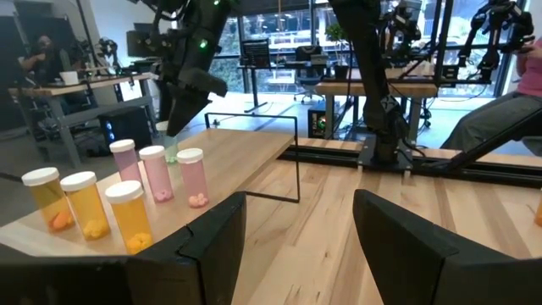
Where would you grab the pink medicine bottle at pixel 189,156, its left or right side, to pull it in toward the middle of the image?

Right

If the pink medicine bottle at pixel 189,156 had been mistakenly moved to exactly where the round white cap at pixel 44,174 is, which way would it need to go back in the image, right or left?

Right

